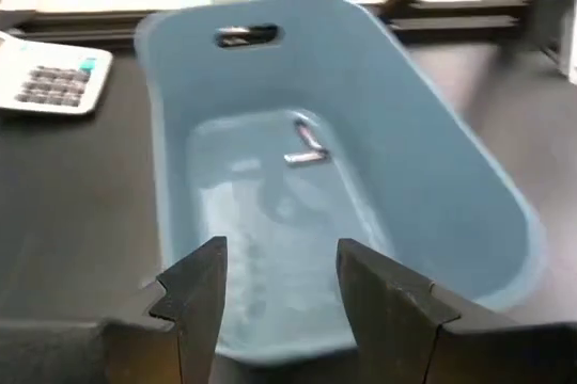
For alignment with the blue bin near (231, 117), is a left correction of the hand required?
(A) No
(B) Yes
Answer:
(B) Yes
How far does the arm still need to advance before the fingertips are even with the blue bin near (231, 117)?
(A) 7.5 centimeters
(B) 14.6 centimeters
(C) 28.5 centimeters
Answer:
(C) 28.5 centimeters
